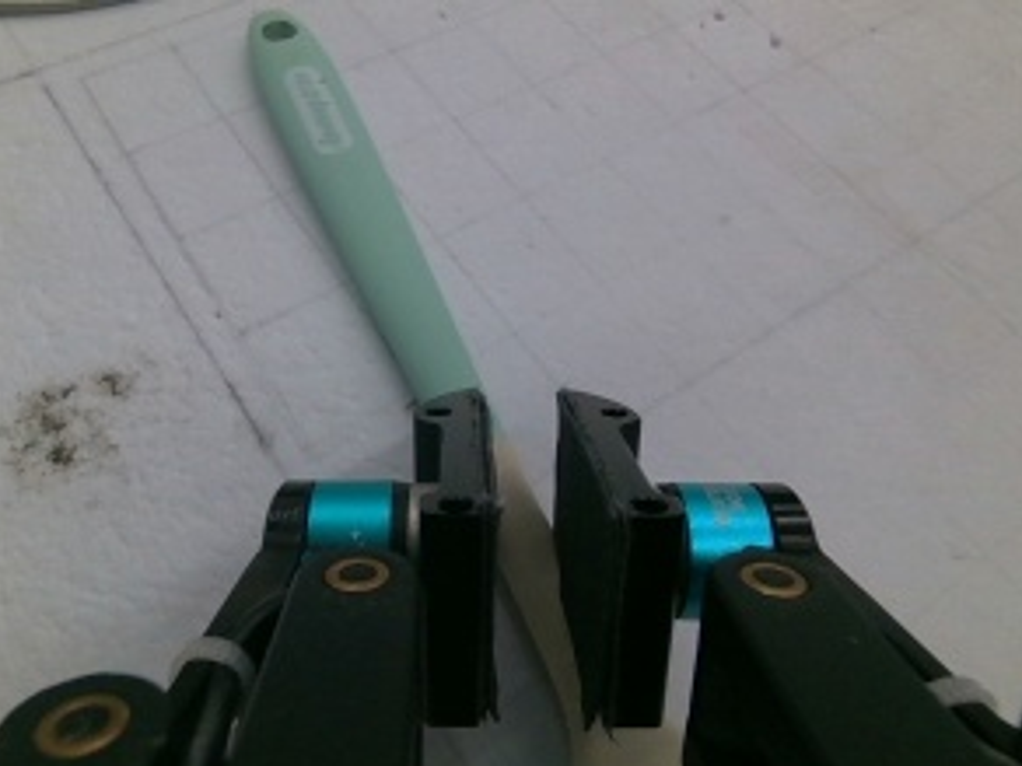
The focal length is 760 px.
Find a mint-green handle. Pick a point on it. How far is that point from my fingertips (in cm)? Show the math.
Where the fingertips would meet: pixel (512, 470), depth: about 11.4 cm
Mint-green handle: pixel (306, 96), depth: about 15.2 cm
Forward = object depth - fingertip depth = 15.2 - 11.4 = 3.8 cm
Right of the fingertips: about -3.8 cm
Down from the fingertips: about -7.2 cm
Total distance = sqrt(forward^2 + right^2 + down^2) = sqrt(3.8^2 + (-3.8)^2 + (-7.2)^2) = 9.0 cm
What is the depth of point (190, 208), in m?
0.140
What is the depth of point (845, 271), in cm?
14.2
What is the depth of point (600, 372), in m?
0.129
